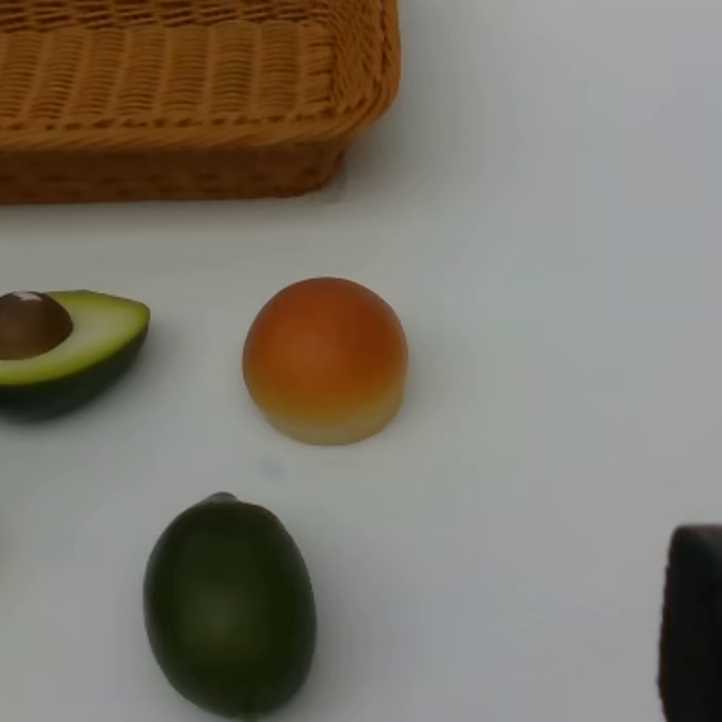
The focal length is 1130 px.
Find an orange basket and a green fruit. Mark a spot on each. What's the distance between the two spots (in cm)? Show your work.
Orange basket: at (95, 58), depth ≈ 66.0 cm
Green fruit: at (232, 604), depth ≈ 35.1 cm
Gap across the image ≈ 25.1 cm
Depth gap = 66.0 - 35.1 = 30.9 cm
Total distance = √(gap across the image² + depth gap²) = √(25.1² + 30.9²) = 39.8 cm
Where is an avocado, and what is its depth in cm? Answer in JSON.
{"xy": [41, 349], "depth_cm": 44.9}
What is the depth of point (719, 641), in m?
0.10
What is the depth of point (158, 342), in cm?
50.2
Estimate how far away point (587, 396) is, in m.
0.47
